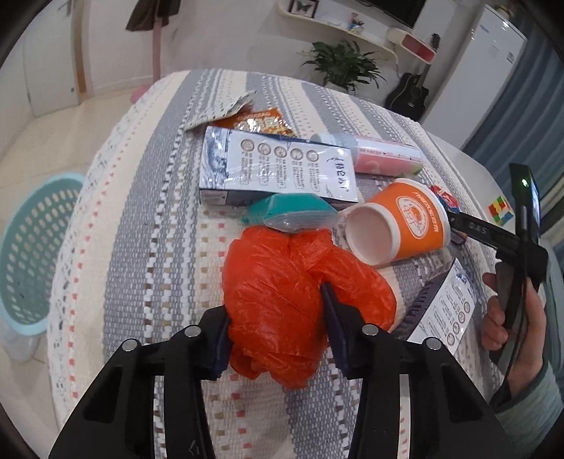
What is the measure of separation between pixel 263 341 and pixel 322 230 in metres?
0.079

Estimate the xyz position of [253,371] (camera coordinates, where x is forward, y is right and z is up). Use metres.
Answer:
(0.091, -0.014, -0.069)

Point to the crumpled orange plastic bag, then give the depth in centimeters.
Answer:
[283, 284], 10.0 centimeters

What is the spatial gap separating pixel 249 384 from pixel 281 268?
0.082 metres

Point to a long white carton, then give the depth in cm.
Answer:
(276, 166), 16.6 cm

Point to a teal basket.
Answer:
[30,248]

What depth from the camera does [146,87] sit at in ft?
3.337

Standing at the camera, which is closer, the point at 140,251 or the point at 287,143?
the point at 140,251

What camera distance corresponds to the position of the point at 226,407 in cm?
10.0

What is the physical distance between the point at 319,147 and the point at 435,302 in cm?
16.4

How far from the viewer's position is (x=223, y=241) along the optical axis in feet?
0.547

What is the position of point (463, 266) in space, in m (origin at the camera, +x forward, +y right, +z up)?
(0.227, 0.254, -0.050)

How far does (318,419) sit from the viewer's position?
4.18 inches

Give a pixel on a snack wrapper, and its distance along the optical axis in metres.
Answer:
(261, 122), 0.207 metres

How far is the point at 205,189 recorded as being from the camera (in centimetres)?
14.1

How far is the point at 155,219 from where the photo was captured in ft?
0.527

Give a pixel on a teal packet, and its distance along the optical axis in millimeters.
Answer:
[286, 209], 134 millimeters

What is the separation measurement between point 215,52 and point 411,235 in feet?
5.359

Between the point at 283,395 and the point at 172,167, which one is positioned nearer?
the point at 283,395

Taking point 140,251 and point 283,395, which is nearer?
point 283,395

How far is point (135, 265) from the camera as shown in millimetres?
136

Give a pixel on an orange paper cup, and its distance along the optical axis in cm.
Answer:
(407, 220), 16.1 cm

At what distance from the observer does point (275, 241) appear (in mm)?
123
